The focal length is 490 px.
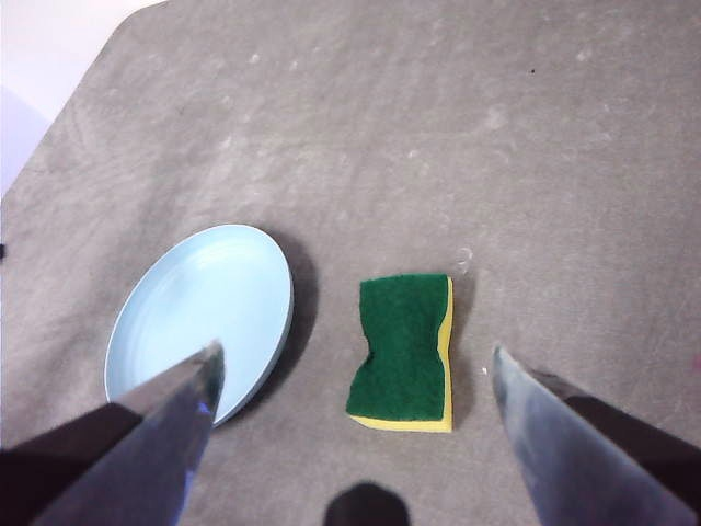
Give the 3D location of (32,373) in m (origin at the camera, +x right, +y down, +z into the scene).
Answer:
(-0.364, 0.124, 0.552)

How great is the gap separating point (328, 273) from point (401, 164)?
0.398 ft

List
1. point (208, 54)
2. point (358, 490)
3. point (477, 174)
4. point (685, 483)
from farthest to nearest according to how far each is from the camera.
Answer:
point (208, 54), point (477, 174), point (358, 490), point (685, 483)

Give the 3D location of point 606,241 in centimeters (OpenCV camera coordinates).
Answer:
(16.6, -1.3, 33.4)

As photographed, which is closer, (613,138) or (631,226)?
(631,226)

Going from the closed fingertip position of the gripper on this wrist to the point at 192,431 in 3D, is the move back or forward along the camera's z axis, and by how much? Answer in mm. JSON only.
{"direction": "back", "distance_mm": 25}

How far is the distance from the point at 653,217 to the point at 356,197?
0.784 ft

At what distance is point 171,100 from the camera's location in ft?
2.35

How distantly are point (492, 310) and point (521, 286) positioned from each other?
1.04 inches

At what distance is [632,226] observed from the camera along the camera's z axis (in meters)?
0.33

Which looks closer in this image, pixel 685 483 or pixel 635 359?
pixel 685 483

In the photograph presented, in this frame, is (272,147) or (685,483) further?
(272,147)

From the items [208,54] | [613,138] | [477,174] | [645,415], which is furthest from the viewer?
[208,54]

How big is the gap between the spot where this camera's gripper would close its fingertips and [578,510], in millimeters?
62

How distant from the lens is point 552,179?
37.5 cm

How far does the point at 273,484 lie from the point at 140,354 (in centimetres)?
19.2

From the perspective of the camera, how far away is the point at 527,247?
35.8cm

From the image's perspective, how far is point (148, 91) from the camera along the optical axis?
764 millimetres

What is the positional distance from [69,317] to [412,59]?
48.0 cm

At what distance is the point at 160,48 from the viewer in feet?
2.69

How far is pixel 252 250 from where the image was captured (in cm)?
46.7

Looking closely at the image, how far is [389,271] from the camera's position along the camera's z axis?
40.4cm

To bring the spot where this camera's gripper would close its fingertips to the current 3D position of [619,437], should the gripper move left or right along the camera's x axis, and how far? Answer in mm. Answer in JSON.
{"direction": "right", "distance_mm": 45}

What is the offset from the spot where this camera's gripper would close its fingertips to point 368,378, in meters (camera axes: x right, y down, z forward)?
(0.006, 0.053, 0.201)

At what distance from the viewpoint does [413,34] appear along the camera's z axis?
1.759 feet

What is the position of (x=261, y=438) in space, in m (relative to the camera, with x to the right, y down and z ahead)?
(-0.076, 0.137, 0.383)

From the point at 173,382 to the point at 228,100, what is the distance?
0.61m
